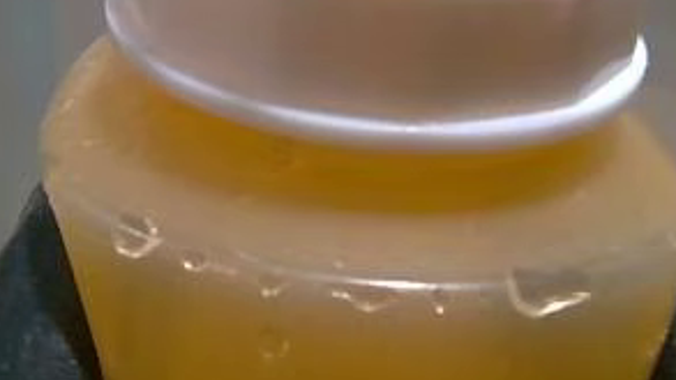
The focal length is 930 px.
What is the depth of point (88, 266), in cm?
6.2
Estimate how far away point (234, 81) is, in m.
0.059
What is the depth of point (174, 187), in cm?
6.1
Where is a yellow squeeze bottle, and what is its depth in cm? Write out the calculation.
Location: (308, 157)
Edge pixels: (50, 192), (625, 105)
Span in the image = sqrt((625 - 50)^2 + (192 - 105)^2) = 582 px
Physical span ≈ 3.9 cm
Depth = focal length * physical span / span in the image = 930 * 3.9 / 582 = 6.2 cm
